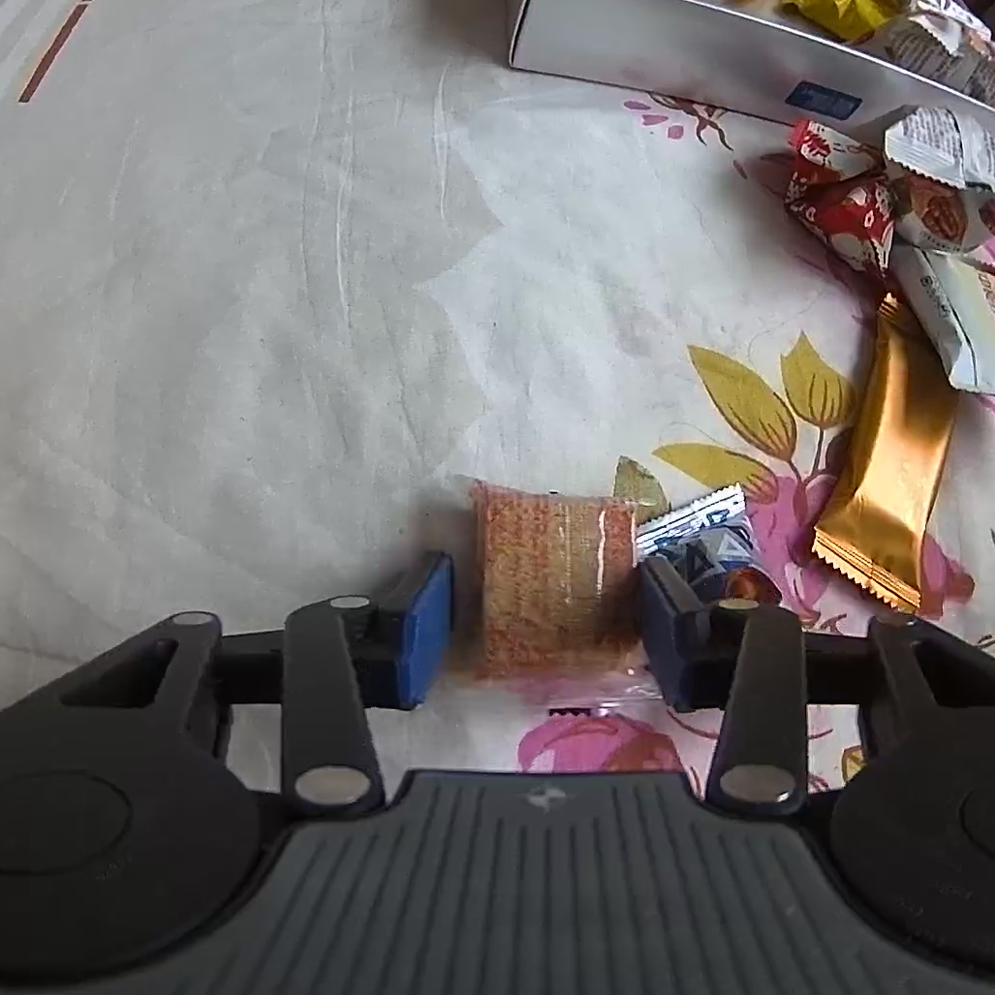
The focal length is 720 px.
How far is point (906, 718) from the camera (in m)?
0.065
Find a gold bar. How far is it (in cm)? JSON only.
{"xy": [889, 463], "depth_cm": 20.1}
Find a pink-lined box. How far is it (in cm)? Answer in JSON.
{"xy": [693, 39], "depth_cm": 23.0}
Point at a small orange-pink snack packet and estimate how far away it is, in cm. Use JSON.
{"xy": [553, 581], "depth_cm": 14.8}
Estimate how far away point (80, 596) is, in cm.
13.8
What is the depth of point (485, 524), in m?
0.151
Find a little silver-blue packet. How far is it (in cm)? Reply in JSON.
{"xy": [706, 542], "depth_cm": 17.3}
